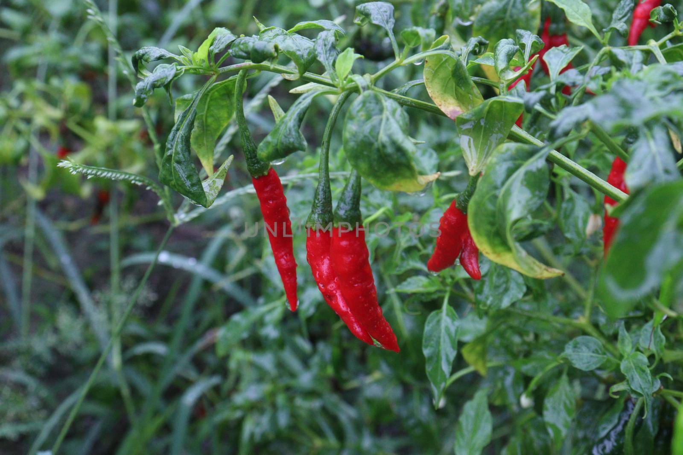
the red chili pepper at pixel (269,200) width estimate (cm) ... 1.0
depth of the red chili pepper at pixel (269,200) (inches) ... 13.5
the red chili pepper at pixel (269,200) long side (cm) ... 9.4
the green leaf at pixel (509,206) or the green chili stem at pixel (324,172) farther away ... green chili stem
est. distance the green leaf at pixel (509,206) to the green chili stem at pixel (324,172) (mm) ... 77
